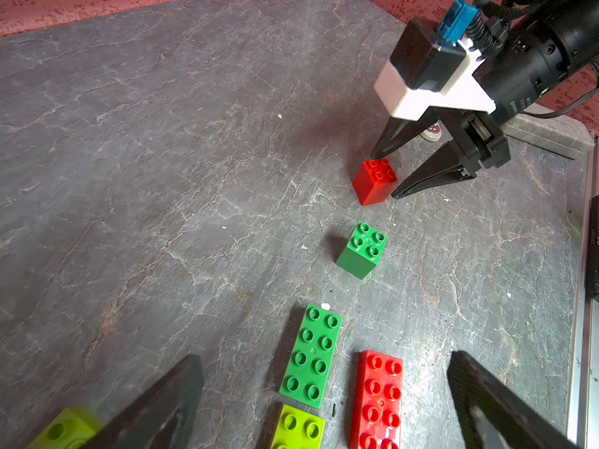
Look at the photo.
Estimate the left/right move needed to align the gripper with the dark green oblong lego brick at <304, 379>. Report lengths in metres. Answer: 0.016 metres left
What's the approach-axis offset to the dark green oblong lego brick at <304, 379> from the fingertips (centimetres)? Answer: about 5.5 centimetres
